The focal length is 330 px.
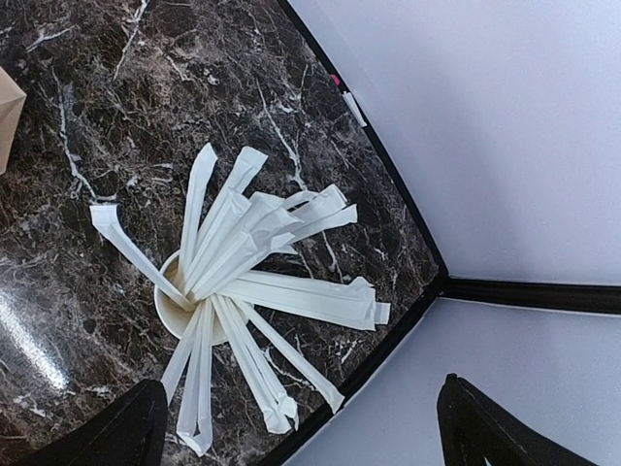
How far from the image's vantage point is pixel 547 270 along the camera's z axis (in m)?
0.415

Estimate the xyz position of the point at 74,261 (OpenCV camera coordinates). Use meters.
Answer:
(-0.249, 0.031, 0.306)

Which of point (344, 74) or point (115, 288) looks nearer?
point (115, 288)

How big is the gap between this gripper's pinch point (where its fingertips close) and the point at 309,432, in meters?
0.433

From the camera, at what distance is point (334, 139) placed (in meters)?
0.467

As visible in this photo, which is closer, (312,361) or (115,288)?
(115,288)

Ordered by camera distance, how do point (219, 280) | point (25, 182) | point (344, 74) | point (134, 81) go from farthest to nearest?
point (344, 74), point (134, 81), point (25, 182), point (219, 280)

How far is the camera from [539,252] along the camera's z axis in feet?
1.354

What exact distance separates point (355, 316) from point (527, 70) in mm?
332

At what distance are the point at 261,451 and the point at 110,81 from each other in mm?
521

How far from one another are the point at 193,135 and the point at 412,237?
37.3cm

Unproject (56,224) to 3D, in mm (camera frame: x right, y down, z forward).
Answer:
(-269, -10, 297)

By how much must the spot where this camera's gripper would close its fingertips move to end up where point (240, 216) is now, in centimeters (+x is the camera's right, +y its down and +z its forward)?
(-3.3, -6.1, 8.0)

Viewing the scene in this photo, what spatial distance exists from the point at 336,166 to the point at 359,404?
0.386 m

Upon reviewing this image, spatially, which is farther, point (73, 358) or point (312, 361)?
point (312, 361)

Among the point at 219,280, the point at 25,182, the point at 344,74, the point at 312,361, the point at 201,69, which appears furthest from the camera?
the point at 344,74

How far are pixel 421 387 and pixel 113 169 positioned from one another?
52.4 cm

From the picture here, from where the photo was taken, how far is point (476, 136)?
1.282 ft

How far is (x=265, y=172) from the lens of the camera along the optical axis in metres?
0.417

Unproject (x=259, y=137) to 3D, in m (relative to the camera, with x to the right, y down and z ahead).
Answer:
(-0.054, -0.124, 0.414)

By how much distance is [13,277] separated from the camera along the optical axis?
26.9cm

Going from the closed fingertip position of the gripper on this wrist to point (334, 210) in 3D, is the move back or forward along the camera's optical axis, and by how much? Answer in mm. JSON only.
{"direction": "forward", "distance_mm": 109}

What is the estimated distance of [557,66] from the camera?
0.252 metres

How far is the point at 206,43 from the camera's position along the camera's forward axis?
38.2cm

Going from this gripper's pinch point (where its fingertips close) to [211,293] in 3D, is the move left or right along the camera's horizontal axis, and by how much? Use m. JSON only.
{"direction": "left", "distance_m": 0.074}

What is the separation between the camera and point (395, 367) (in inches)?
20.99

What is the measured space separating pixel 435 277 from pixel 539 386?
28.4cm
